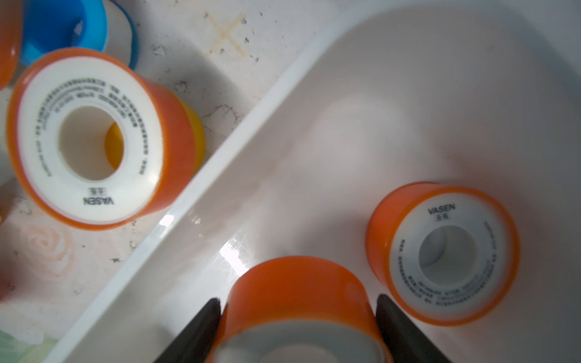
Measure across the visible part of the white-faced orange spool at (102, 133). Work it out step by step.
Physical size ≈ 7.3 cm
Edges: (55, 217), (136, 74)
Size in pixels = √((136 - 55)² + (217 - 74)²) = 164 px
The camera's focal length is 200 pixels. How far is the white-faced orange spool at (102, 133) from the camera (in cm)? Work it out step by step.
Depth = focal length × physical size / size in pixels = 200 × 7.3 / 164 = 8.9 cm
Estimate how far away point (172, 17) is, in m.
0.127
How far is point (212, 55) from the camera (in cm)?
12.8
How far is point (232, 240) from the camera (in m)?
0.133
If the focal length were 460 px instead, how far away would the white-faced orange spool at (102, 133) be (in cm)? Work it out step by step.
Depth = focal length × physical size / size in pixels = 460 × 7.3 / 164 = 20.5 cm
